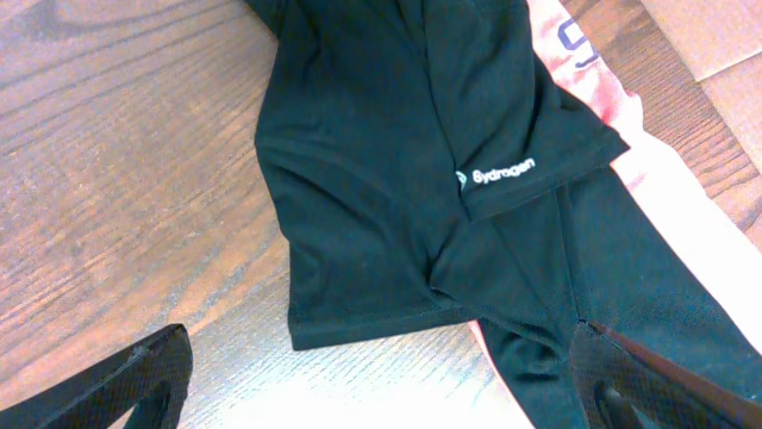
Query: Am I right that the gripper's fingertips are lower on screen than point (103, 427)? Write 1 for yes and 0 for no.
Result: 0.
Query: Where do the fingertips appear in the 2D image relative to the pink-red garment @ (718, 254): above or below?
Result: In the 2D image, the fingertips are below the pink-red garment @ (718, 254).
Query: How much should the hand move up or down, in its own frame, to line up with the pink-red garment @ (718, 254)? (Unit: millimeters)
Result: Shift 100 mm down.
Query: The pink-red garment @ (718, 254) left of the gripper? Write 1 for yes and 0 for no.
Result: 0
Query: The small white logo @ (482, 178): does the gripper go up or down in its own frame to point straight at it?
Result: It's down in the gripper's frame.
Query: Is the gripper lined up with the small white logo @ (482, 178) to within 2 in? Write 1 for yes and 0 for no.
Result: 0
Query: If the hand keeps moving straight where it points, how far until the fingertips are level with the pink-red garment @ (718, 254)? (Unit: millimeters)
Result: About 219 mm, forward only.
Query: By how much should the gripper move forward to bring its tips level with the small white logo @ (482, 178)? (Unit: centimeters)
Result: 21 cm more.
